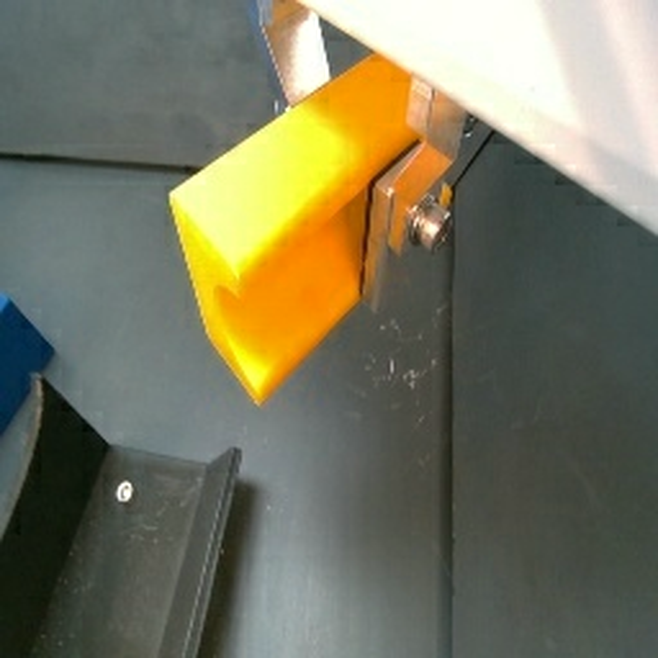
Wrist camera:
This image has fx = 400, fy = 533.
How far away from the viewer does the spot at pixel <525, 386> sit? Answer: Roughly 8.5 inches.
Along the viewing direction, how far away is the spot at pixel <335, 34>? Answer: Roughly 13.1 inches.
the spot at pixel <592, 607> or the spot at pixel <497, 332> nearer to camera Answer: The spot at pixel <592, 607>.
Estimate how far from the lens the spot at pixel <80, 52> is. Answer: Roughly 15.1 inches.
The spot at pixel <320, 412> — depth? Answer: Roughly 10.6 inches.
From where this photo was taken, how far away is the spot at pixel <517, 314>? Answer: Roughly 9.4 inches.
